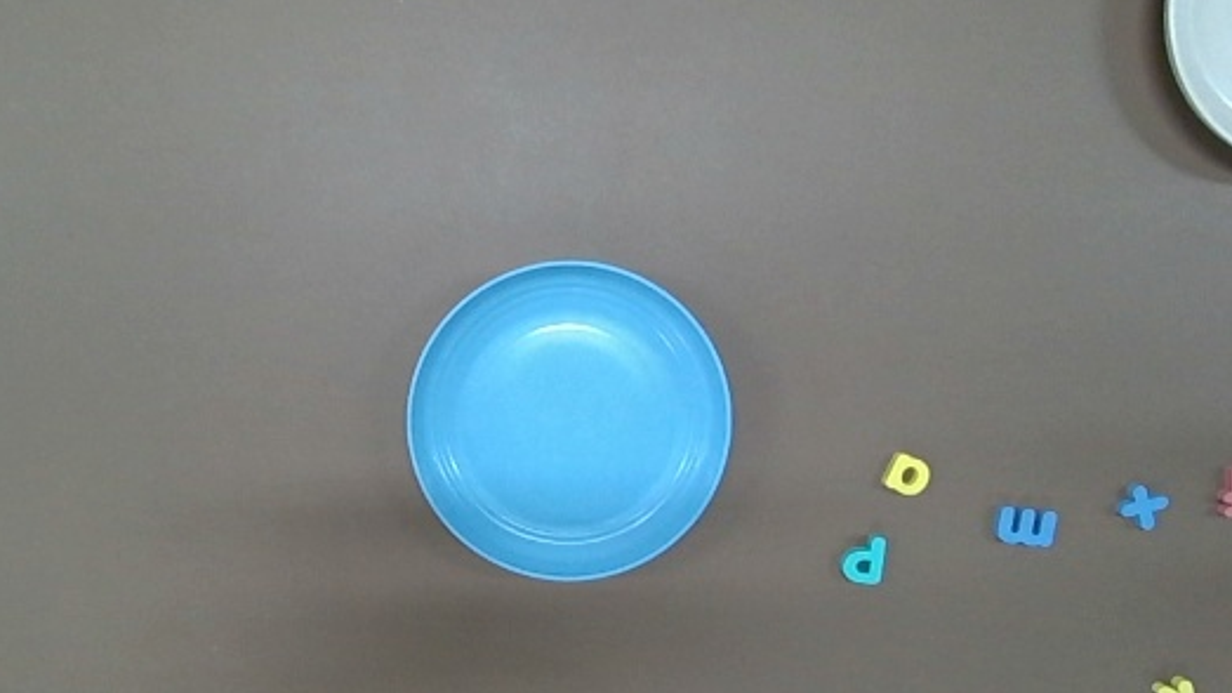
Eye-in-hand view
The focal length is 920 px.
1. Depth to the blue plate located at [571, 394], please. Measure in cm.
57cm
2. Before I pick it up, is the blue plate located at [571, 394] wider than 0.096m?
yep
